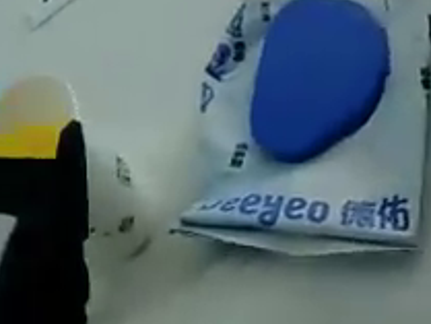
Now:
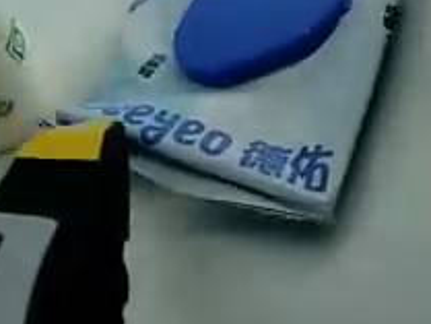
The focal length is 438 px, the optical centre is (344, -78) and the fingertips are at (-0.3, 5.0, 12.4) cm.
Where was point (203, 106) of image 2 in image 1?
[297, 182]
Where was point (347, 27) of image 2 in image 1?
[392, 89]
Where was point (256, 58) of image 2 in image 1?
[330, 130]
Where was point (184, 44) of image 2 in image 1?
[261, 129]
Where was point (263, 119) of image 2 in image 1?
[347, 182]
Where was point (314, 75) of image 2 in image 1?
[376, 135]
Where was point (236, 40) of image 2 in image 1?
[307, 117]
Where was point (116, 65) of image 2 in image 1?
[208, 162]
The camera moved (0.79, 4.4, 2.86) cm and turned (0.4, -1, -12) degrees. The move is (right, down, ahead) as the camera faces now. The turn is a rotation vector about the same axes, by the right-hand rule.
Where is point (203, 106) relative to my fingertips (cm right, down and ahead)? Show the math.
In image 1: (297, 182)
Lens distortion: too large to triangulate
Depth by eye ≈ 13.4 cm
Right of the camera ≈ -4.8 cm
Down from the camera ≈ 6.2 cm
From the fingertips = (right, down, depth) - fingertips = (-4.8, 6.2, 13.4) - (-0.3, 5.0, 12.4) = (-4.5, 1.2, 1.0) cm
Between the fingers? maybe
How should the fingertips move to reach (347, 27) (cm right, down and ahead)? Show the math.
In image 1: (392, 89)
Lens distortion: too large to triangulate
Depth by eye ≈ 16.9 cm
Right of the camera = (x - centre x) · depth / focal length = (347 - 344) · 16.9 / 438 = 0.1 cm
Down from the camera = (y - centre y) · depth / focal length = (27 - (-78)) · 16.9 / 438 = 4.1 cm
From the fingertips = (right, down, depth) - fingertips = (0.1, 4.1, 16.9) - (-0.3, 5.0, 12.4) = (0.4, -0.9, 4.5) cm
Between the fingers? no
